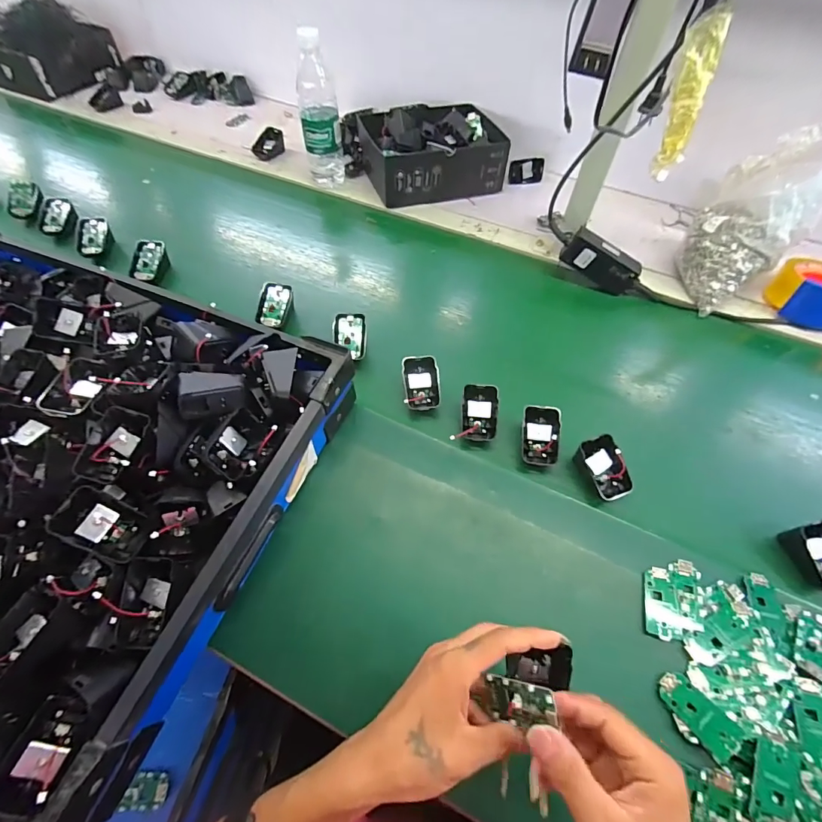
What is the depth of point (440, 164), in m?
0.746
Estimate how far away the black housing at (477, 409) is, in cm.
51.6
